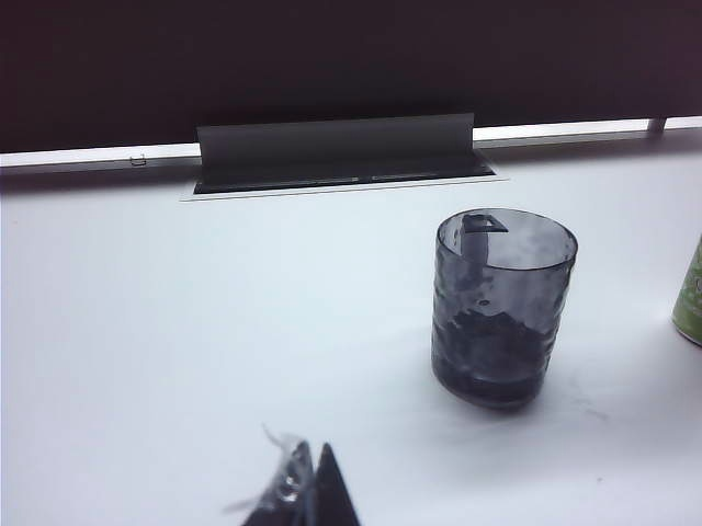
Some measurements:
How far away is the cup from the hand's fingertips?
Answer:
~7.5 inches
